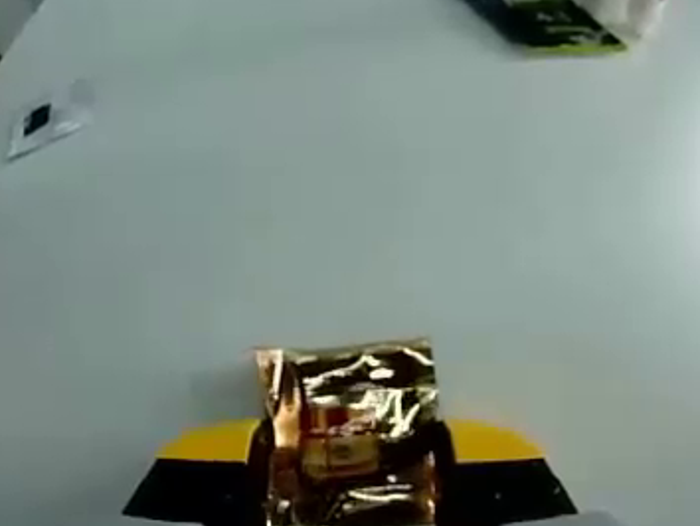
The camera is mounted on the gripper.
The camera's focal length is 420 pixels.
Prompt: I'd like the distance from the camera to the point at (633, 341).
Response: Around 135 mm.

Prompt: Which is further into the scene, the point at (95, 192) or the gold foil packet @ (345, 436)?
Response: The point at (95, 192).

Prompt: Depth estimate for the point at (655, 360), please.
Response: Around 131 mm.

